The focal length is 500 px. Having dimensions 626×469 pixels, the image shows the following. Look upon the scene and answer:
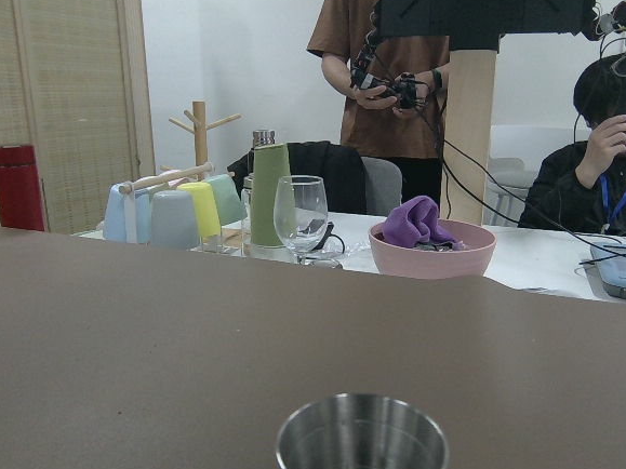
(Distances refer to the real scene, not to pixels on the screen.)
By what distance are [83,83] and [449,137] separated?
4.292 feet

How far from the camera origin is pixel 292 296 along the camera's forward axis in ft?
1.749

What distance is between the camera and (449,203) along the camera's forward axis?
1.142 meters

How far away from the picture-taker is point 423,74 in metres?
1.464

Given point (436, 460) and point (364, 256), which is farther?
point (364, 256)

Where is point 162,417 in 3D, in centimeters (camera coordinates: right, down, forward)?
(-10.0, 12.2, 33.9)

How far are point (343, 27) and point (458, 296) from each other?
1.212 m

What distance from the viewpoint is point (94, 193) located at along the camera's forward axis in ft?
6.112

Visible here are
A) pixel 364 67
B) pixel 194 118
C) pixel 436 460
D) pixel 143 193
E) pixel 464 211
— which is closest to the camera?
pixel 436 460

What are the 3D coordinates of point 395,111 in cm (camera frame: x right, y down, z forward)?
(24.6, -36.8, 149.6)

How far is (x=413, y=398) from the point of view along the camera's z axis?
357mm

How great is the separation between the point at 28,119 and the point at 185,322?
4.664ft

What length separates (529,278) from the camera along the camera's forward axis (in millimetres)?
882

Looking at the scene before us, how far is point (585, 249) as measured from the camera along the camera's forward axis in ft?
3.423

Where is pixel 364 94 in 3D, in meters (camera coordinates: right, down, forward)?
(0.138, -0.372, 1.328)

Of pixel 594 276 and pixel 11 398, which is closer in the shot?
pixel 11 398

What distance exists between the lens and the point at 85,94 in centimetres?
177.0

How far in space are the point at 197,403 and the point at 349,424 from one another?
8.57 inches

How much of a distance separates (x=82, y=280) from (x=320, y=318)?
0.289 metres

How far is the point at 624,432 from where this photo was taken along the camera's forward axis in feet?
1.043

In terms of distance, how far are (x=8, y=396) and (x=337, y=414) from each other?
307 millimetres

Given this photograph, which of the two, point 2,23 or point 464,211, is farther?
point 2,23

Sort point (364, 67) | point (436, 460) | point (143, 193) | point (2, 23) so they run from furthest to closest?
1. point (2, 23)
2. point (364, 67)
3. point (143, 193)
4. point (436, 460)
